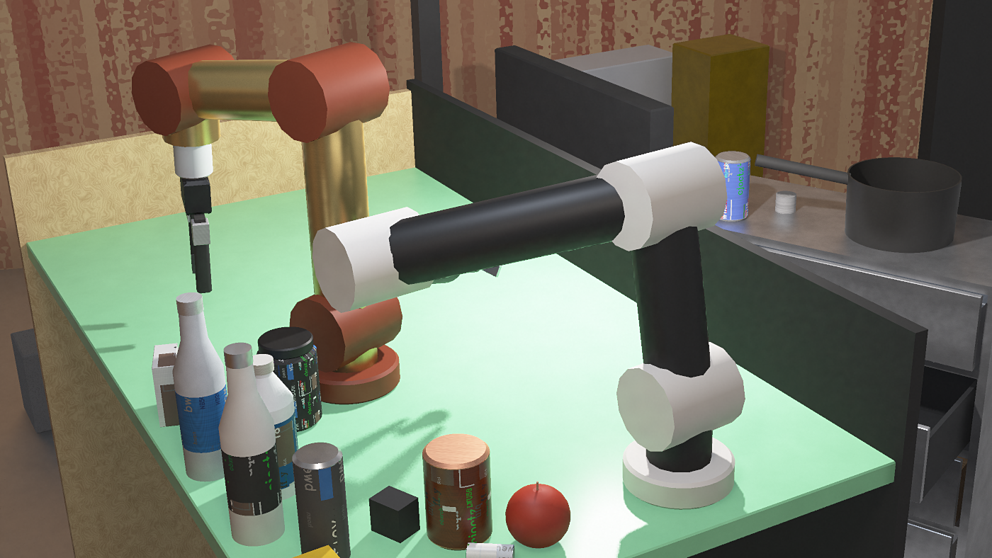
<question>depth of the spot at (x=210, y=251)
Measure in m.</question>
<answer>About 2.35 meters.</answer>
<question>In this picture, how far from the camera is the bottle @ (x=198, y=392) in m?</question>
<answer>1.60 meters.</answer>
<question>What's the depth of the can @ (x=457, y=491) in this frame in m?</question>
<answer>Roughly 1.46 meters.</answer>
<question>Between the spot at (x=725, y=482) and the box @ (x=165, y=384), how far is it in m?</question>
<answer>About 0.72 meters apart.</answer>
